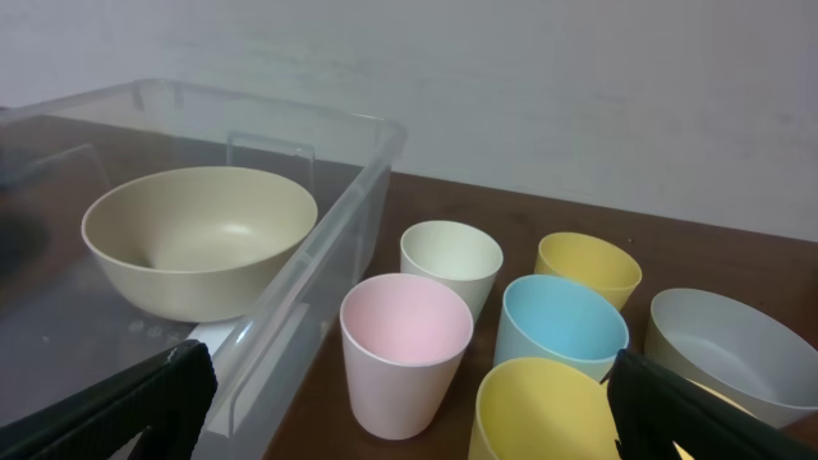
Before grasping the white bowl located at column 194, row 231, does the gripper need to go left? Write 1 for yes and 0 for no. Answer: 1
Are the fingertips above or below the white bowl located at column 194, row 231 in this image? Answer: The fingertips appear below the white bowl located at column 194, row 231 in the image.
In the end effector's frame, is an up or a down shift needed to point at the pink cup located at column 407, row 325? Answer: In the gripper frame, pointing straight at the pink cup located at column 407, row 325 requires the gripper to move down.
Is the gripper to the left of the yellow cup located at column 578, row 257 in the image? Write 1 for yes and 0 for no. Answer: 1
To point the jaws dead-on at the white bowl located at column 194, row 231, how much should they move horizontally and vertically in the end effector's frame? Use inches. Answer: To line the gripper up with the white bowl located at column 194, row 231 in its own frame, it should move 7.6 in to the left and 3.5 in down.
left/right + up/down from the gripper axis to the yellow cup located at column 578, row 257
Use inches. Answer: You'd move 5.7 in to the right and 3.8 in down.
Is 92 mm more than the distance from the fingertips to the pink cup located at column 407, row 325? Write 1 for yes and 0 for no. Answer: 0
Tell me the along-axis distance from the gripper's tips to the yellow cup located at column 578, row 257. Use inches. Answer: 9.4 in ahead.
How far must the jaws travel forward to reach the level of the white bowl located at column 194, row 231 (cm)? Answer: 26.9 cm ahead.
